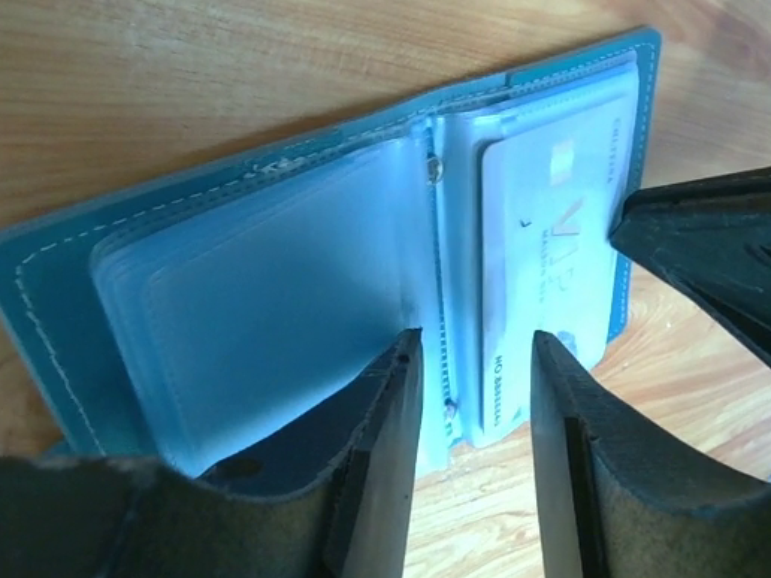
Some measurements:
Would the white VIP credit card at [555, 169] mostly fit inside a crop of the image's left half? no
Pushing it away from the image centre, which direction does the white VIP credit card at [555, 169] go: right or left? right
